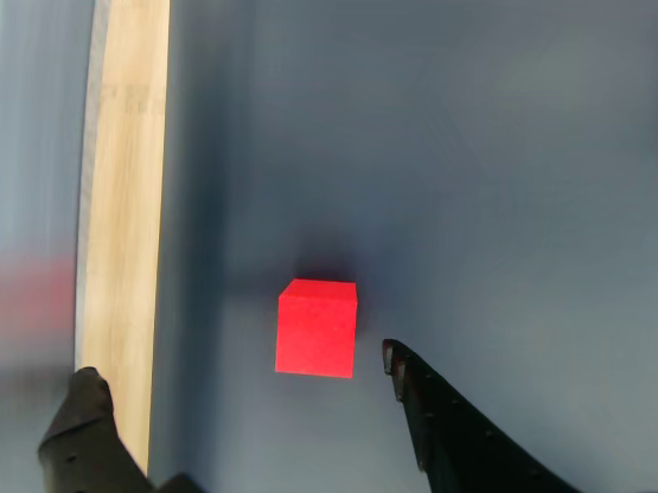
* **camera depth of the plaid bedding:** Not in view
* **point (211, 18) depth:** 0.14 m
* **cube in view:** Yes
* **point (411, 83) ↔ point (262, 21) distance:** 0.08 m
